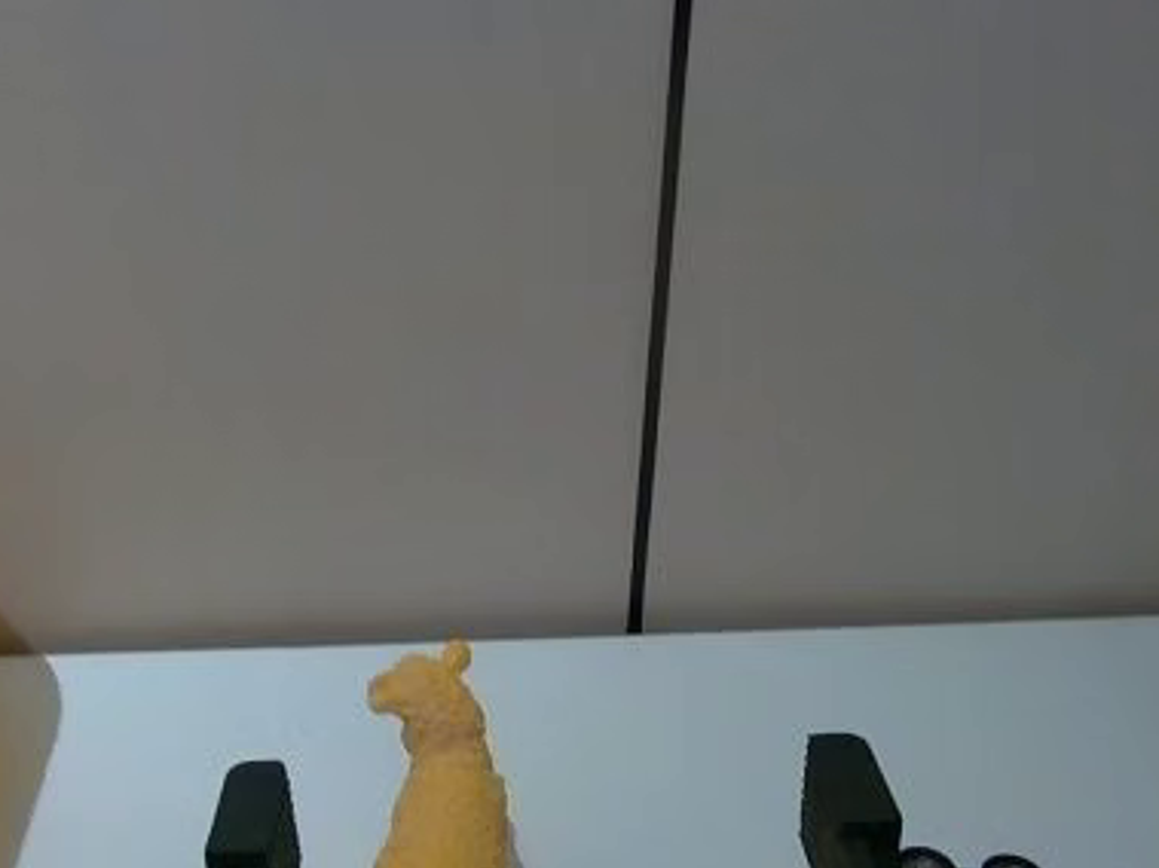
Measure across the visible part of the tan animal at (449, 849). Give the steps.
Physical size ~ 2.6 cm
Edges: (383, 845), (505, 854)
Apparent size = sqrt((505 - 383)**2 + (854 - 845)**2) = 122 px
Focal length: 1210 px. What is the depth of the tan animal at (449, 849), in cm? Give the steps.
Depth = focal length * physical size / apparent size = 1210 * 2.6 / 122 = 25.8 cm
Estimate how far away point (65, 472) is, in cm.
35.2
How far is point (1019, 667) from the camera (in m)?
0.38
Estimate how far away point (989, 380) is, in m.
0.36
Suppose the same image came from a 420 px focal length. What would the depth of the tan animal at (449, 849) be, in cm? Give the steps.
Depth = focal length * physical size / apparent size = 420 * 2.6 / 122 = 9.0 cm
